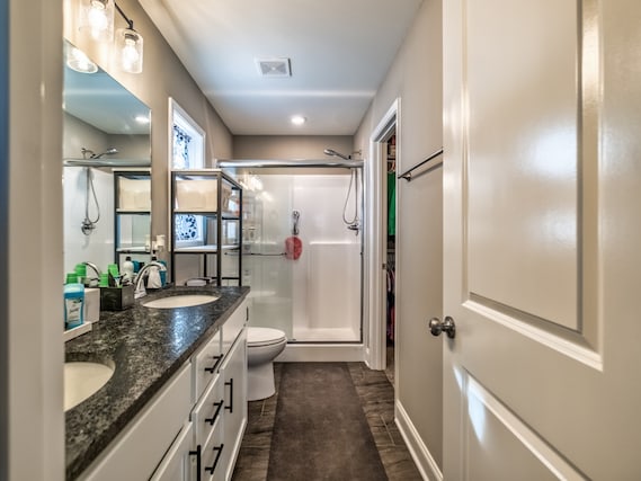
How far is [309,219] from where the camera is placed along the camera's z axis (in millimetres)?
3769

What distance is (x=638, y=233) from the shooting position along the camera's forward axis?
44 centimetres

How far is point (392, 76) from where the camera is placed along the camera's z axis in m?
2.19

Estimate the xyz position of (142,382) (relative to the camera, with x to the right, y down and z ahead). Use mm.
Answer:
(-397, 315, 689)

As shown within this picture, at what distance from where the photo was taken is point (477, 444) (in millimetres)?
807

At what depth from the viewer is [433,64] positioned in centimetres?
152

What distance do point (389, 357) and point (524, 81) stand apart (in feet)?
9.78

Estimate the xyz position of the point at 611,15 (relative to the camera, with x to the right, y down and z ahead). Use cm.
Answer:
(42, -32, 48)

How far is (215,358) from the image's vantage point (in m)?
1.21

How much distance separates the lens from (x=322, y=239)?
3.77 meters

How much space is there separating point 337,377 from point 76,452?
246 cm

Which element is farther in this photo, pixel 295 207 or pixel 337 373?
pixel 295 207

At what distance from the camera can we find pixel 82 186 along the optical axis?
1.22 meters

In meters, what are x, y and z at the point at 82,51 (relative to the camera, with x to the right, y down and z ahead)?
(-0.93, -0.74, 1.21)

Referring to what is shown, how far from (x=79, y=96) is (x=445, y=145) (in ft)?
4.55

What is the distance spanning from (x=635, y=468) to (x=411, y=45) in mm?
1941

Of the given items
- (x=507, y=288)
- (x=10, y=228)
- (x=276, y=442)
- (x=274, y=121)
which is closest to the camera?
(x=10, y=228)

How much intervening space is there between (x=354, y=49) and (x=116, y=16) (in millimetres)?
1302

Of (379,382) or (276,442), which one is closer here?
(276,442)

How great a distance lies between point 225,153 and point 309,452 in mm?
2793

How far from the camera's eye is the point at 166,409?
0.77 metres

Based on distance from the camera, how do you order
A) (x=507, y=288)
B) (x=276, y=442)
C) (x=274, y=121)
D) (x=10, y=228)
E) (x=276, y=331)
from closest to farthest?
(x=10, y=228) → (x=507, y=288) → (x=276, y=442) → (x=276, y=331) → (x=274, y=121)

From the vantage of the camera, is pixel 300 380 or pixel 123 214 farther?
pixel 300 380
